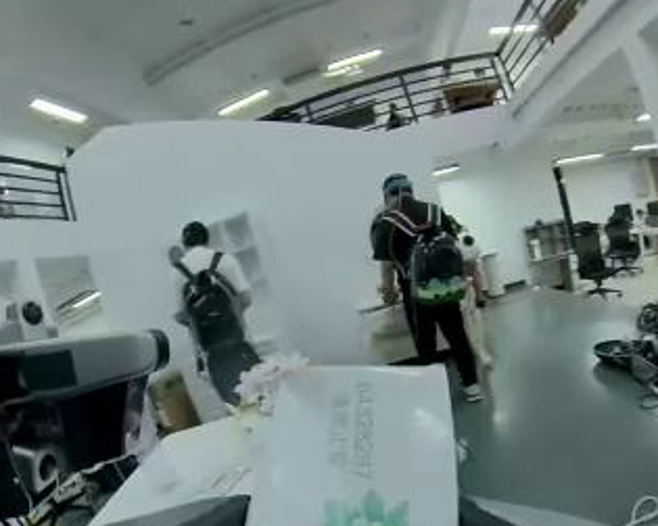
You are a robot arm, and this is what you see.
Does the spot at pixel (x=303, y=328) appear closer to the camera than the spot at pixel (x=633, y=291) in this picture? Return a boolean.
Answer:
True
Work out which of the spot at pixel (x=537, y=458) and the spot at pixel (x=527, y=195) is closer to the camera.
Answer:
spot at pixel (x=537, y=458)
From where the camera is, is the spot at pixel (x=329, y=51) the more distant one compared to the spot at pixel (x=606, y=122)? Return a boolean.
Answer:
True
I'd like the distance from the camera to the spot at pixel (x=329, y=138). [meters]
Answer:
2.98
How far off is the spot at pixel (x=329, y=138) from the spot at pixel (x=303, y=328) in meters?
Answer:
1.80
